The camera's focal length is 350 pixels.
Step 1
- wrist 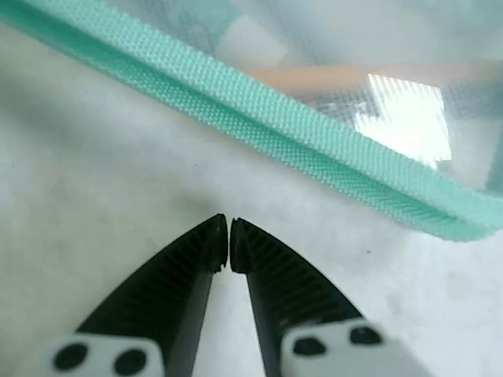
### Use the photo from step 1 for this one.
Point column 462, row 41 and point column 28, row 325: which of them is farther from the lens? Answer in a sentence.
Of point column 462, row 41 and point column 28, row 325, the more remote from the camera is point column 462, row 41.

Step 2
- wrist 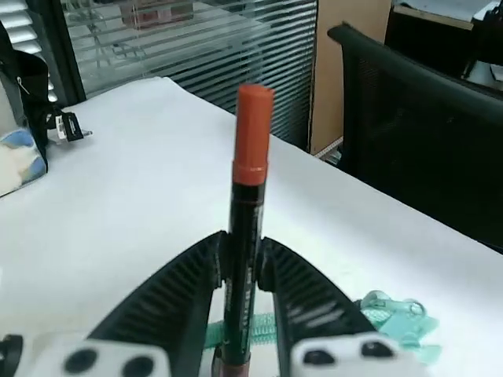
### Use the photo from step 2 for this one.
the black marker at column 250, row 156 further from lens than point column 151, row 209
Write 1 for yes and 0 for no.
0

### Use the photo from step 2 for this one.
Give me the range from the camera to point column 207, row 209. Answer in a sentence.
Point column 207, row 209 appears at a camera distance of 18.8 in.

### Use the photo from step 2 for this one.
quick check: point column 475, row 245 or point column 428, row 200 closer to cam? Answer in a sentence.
Out of point column 475, row 245 and point column 428, row 200, closest to the camera is point column 475, row 245.

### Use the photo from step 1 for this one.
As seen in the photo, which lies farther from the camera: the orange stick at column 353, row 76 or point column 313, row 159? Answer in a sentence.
In terms of distance to the camera, between the orange stick at column 353, row 76 and point column 313, row 159 the larger belongs to the orange stick at column 353, row 76.

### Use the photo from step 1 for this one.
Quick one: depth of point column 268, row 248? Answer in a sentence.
The distance between the lens and point column 268, row 248 is 4.6 in.

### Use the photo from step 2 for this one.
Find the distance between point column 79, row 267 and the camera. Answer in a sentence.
The estimated depth of point column 79, row 267 from the camera is 15.6 in.

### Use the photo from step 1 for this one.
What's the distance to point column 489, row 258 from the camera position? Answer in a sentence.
Point column 489, row 258 has a depth from the camera of 5.9 in.

